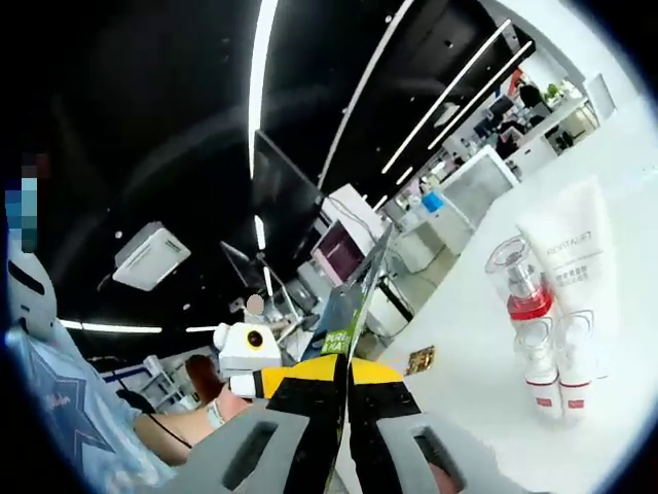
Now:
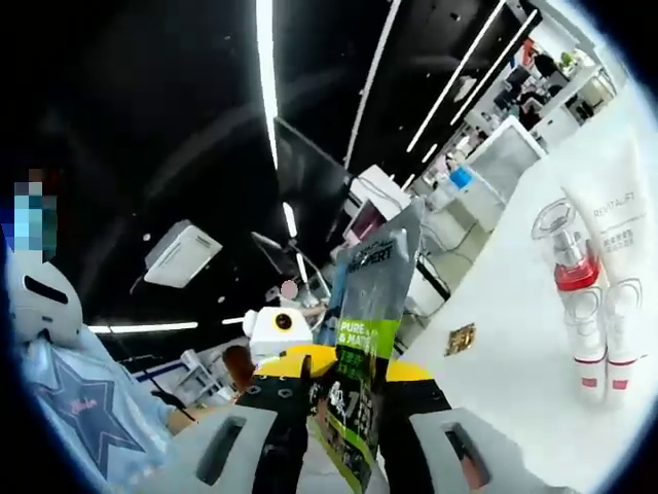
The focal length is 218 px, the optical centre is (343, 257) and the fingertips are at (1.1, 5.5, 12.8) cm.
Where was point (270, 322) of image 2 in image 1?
[242, 338]
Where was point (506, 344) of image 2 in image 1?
[466, 366]
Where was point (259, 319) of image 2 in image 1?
[231, 333]
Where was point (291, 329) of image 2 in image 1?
[261, 347]
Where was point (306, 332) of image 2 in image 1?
[275, 350]
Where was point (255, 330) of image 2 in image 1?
[227, 344]
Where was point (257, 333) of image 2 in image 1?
[228, 348]
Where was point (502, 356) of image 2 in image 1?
[461, 377]
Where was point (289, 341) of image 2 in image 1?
[257, 358]
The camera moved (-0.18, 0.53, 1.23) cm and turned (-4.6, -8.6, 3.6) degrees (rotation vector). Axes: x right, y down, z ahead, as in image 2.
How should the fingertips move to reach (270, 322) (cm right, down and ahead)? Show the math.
Same point in image 1: (242, 338)
Lens distortion: too large to triangulate
Depth by eye ~ 24.4 cm
Right of the camera ~ -8.7 cm
Down from the camera ~ 7.9 cm
Offset = (right, down, depth) - fingertips = (-8.7, 7.9, 24.4) - (1.1, 5.5, 12.8) = (-9.8, 2.4, 11.6) cm
Between the fingers? no
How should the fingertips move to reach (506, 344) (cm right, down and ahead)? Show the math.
Same point in image 1: (466, 366)
Lens distortion: too large to triangulate
Depth by eye ~ 22.3 cm
Right of the camera ~ 22.8 cm
Down from the camera ~ 12.1 cm
Offset = (right, down, depth) - fingertips = (22.8, 12.1, 22.3) - (1.1, 5.5, 12.8) = (21.7, 6.6, 9.5) cm
Between the fingers? no
